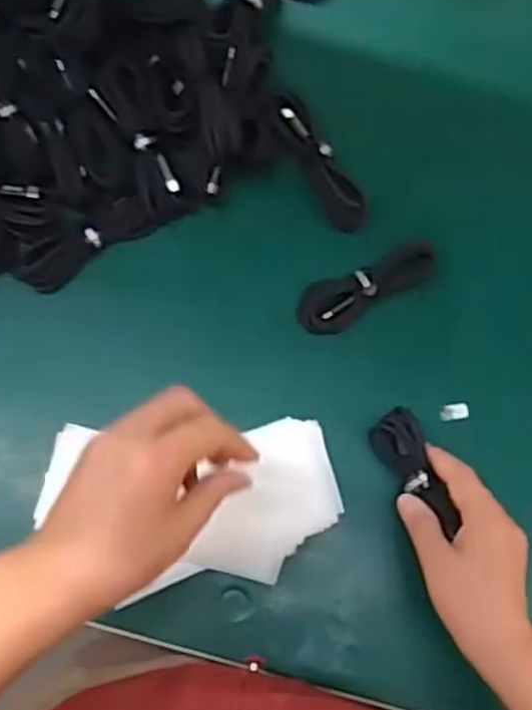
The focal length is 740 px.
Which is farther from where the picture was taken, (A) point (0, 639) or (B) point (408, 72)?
(B) point (408, 72)

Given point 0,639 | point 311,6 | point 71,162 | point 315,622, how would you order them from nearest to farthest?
point 0,639, point 315,622, point 71,162, point 311,6

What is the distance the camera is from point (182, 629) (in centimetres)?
50.3

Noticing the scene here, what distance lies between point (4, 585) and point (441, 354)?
345mm

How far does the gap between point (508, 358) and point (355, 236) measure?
0.145 meters

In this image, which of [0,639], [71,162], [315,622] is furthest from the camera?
[71,162]

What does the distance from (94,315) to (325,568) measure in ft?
0.811

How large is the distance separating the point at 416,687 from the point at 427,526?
118 mm

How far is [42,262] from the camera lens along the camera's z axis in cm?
55.2

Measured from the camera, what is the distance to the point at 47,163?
0.565 meters

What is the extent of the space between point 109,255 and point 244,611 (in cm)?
27.4

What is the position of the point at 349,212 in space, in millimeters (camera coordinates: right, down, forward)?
(62, -103, 558)

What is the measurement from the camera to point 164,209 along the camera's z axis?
1.850ft

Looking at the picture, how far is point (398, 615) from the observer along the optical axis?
49.8 centimetres

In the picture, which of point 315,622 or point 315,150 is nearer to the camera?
point 315,622

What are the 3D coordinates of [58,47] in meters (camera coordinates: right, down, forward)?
(-0.146, -0.216, 0.574)

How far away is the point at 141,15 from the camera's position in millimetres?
574

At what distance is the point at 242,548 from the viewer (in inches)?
20.02

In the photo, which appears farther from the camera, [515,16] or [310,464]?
[515,16]

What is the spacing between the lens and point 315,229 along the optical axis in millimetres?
560

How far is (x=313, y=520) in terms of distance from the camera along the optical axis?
1.677ft

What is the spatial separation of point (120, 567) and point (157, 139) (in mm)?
333

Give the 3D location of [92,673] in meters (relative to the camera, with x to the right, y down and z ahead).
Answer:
(-0.116, 0.212, 0.482)
